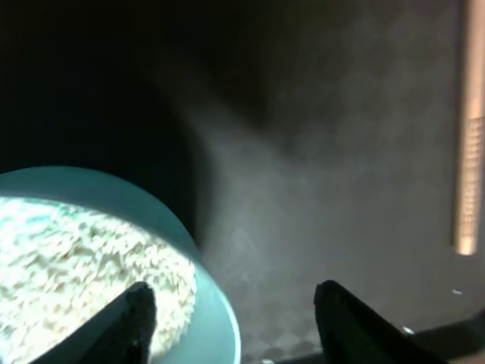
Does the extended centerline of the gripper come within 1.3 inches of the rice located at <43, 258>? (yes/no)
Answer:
no
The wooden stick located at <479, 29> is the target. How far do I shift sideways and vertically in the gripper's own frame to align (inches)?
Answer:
right 3.7 inches, up 2.8 inches
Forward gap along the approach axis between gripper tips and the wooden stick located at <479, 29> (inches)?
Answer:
2.5 inches
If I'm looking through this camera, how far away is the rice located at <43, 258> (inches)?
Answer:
5.0 inches
